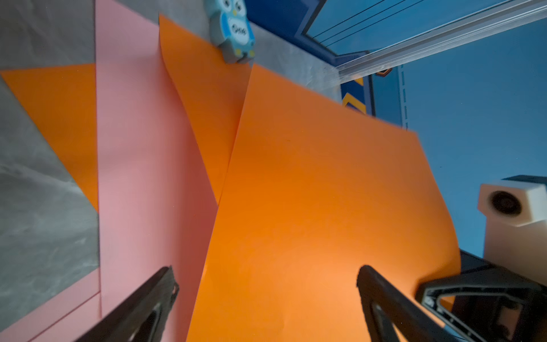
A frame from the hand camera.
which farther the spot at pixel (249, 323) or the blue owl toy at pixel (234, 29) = The blue owl toy at pixel (234, 29)
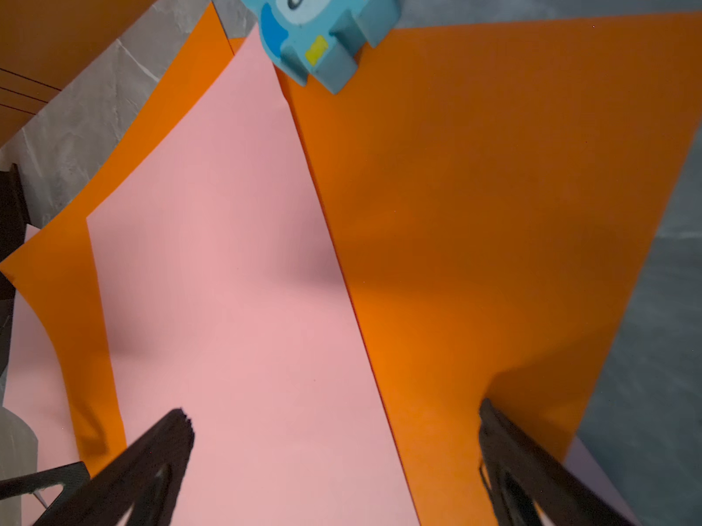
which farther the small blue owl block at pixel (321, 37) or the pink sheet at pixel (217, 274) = The pink sheet
